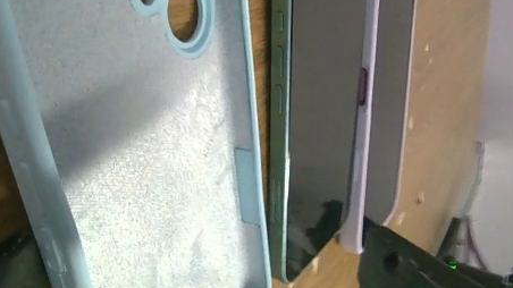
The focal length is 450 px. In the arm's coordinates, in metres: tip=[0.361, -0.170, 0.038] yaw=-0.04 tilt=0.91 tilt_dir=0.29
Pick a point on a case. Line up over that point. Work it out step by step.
Case: pixel (126, 121)
Where the gripper would land: (123, 224)
Offset right in the image ≈ 0.002 m
Offset up in the image ≈ 0.026 m
Image right, in the arm's axes = (cos(yaw), sin(yaw)) = (cos(-0.04), sin(-0.04)) = (0.999, -0.040)
Image up, in the arm's axes = (-sin(yaw), cos(yaw)) = (0.040, 0.999)
Move = offset right * image right + offset up * image up = 0.002 * (0.999, -0.040) + 0.026 * (0.040, 0.999) = (0.003, 0.026) m
Goal = tip + move = (0.361, -0.170) + (0.003, 0.026) = (0.364, -0.144) m
Length of the move = sqrt(0.003^2 + 0.026^2) = 0.026 m
Lined up before moving (within 0.02 m)? 0.026 >= 0.02, so no
